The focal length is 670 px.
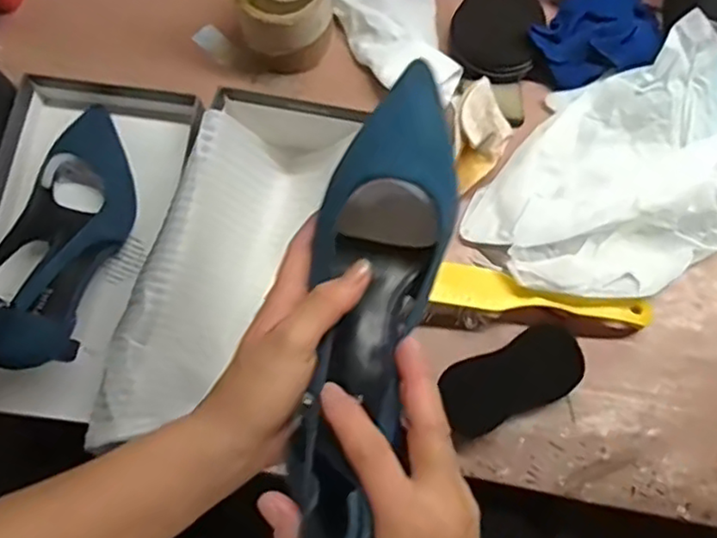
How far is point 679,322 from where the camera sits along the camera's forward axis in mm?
584

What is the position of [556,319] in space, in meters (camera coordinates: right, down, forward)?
(0.174, 0.045, 0.575)

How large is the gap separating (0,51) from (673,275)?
0.67 m

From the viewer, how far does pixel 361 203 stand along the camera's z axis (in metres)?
0.37

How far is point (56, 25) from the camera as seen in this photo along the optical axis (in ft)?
2.32

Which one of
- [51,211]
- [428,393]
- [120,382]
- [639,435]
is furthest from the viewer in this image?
[51,211]

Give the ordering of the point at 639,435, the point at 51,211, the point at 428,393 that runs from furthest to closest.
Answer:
the point at 51,211, the point at 639,435, the point at 428,393

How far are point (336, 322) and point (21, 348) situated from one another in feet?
0.92

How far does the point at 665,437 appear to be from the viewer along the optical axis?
556 mm

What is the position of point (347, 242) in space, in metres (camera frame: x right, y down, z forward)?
(-0.006, -0.015, 0.383)

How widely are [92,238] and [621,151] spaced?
18.65 inches

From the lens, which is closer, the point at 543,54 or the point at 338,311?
the point at 338,311

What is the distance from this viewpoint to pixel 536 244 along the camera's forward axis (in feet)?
1.94

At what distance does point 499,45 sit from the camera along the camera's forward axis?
25.38 inches

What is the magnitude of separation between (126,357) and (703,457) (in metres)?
0.48

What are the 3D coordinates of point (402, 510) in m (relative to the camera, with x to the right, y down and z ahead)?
(0.020, 0.108, 0.293)

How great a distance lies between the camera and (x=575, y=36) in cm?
62.6

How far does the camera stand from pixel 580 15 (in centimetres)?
63.0

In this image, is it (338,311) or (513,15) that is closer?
(338,311)

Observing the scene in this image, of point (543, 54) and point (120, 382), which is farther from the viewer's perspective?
point (543, 54)

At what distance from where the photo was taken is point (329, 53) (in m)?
0.68

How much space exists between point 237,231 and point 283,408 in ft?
0.90

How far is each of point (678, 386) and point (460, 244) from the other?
9.04 inches
